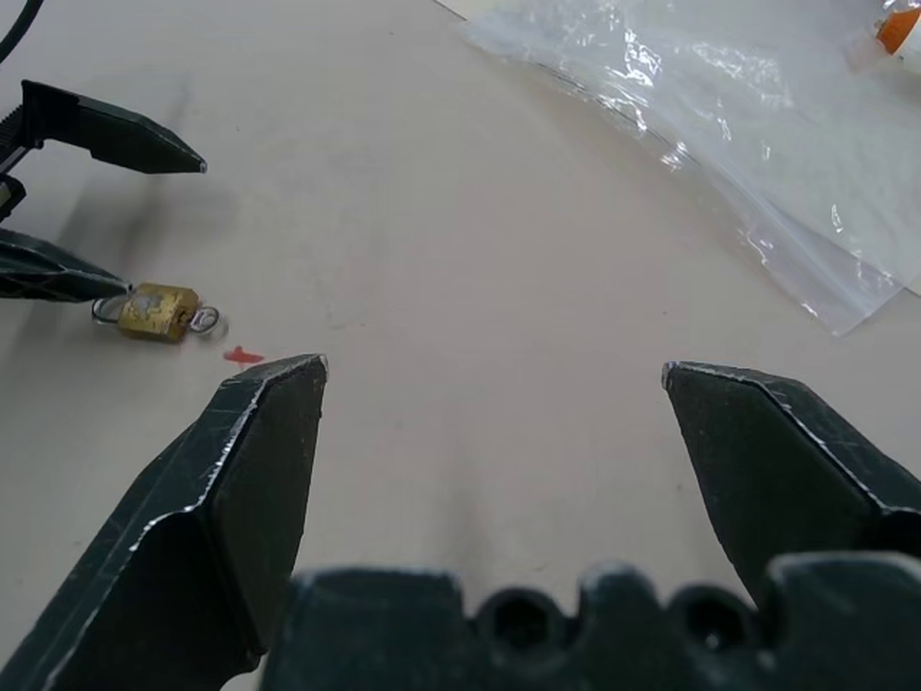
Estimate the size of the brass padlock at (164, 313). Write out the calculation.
True size ~ 5.3 cm
Edges: (94, 304), (219, 320)
Size in pixels = sqrt((219 - 94)**2 + (320 - 304)**2) = 126 px
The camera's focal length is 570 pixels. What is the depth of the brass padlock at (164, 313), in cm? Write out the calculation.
Depth = focal length * true size / size in pixels = 570 * 5.3 / 126 = 24.0 cm
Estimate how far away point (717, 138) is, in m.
0.260
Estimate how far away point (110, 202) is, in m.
0.269
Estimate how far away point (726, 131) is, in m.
0.262
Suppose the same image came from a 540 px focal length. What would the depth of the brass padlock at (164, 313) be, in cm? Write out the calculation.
Depth = focal length * true size / size in pixels = 540 * 5.3 / 126 = 22.7 cm
